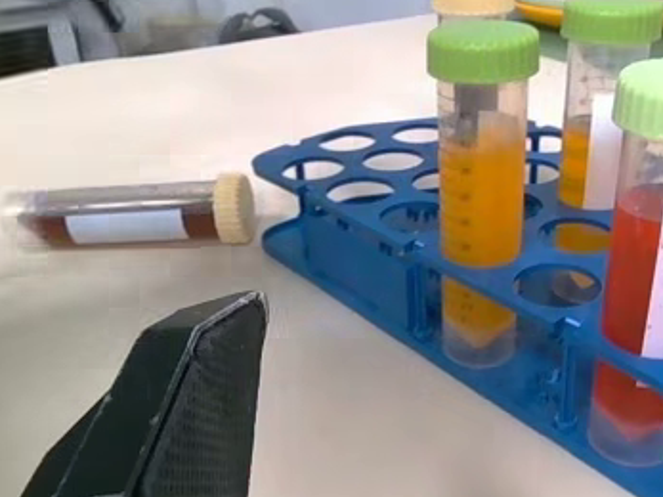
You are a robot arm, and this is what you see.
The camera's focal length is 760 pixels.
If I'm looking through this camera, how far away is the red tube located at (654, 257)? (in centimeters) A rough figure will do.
18 cm.
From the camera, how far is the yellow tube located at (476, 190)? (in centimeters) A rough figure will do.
24 cm.
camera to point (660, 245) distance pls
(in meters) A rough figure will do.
0.18 m.
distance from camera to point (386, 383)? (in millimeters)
255 mm.
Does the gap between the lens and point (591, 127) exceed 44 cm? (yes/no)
No.
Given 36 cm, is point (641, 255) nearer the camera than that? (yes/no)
Yes.
